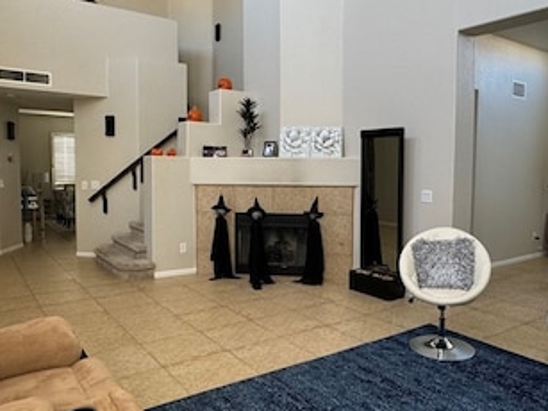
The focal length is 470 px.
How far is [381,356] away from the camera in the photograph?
349 cm

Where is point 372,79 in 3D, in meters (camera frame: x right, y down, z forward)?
(1.19, -1.52, 5.55)

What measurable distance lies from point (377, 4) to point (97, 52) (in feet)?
13.4

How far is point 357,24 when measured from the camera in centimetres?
574

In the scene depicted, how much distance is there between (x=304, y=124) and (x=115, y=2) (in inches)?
188

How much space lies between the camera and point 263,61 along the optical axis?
6515 mm

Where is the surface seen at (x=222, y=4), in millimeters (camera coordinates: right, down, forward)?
(-938, -3756, 8708)

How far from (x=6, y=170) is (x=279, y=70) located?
491 centimetres

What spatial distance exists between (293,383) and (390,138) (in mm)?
3140

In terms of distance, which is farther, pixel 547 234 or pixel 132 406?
pixel 547 234

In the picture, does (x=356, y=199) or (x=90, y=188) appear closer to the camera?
(x=356, y=199)

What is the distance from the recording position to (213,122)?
6.58 meters

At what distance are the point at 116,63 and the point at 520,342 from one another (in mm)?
6360

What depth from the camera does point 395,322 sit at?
424 cm

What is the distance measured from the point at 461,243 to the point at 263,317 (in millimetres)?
1915

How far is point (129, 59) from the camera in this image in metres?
7.12

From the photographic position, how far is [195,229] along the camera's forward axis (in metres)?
6.08

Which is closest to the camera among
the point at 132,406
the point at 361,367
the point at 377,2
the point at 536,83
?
the point at 132,406

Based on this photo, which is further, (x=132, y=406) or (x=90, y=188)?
(x=90, y=188)

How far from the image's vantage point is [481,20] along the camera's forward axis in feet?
14.2

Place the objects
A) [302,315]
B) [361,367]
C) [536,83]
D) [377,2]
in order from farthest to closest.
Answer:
[536,83] → [377,2] → [302,315] → [361,367]

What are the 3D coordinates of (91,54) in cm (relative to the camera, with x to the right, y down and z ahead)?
(-262, -220, 689)

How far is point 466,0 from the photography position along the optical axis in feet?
14.6
